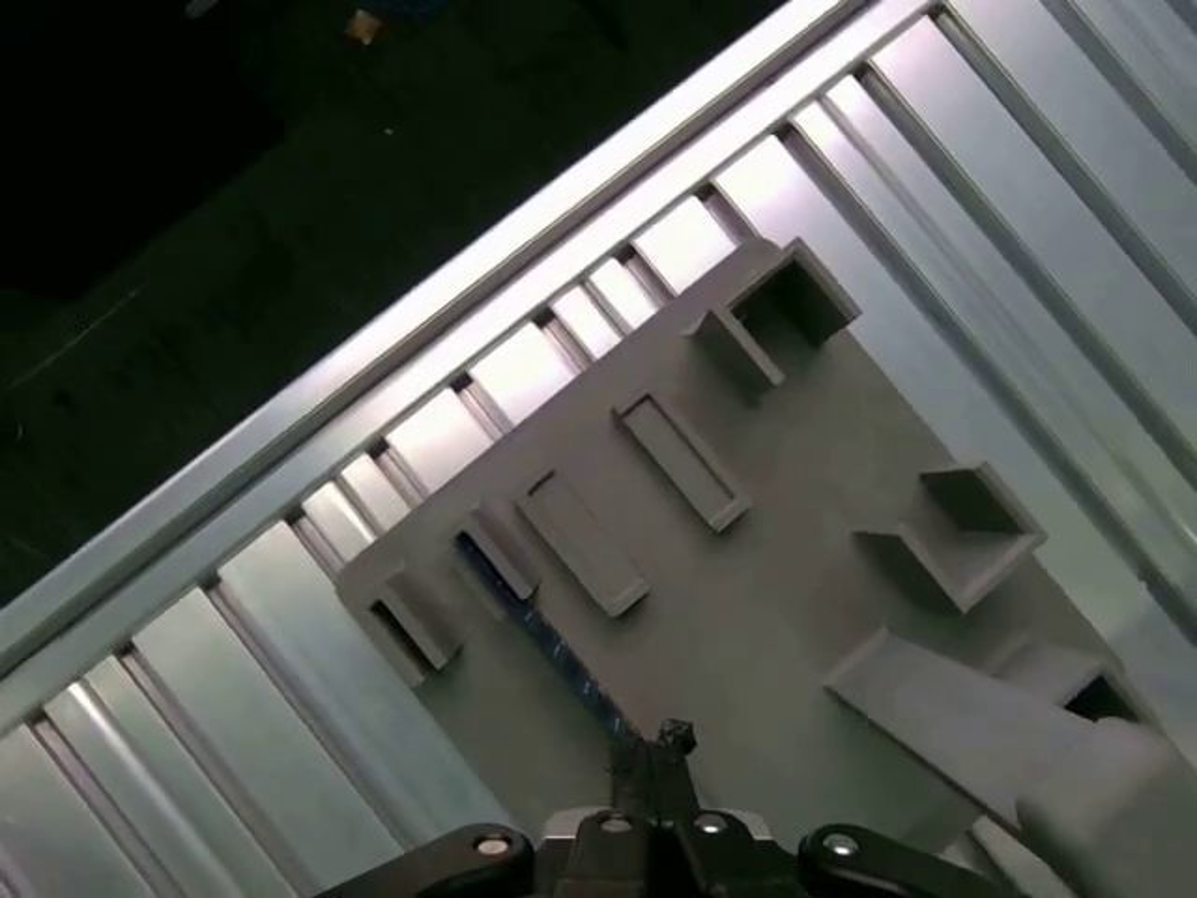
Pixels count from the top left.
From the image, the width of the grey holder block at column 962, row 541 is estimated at 4.7 centimeters.
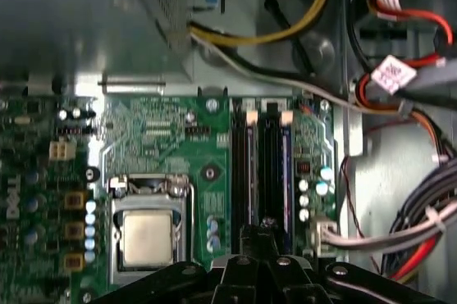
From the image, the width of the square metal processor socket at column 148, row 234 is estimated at 3.1 centimeters.
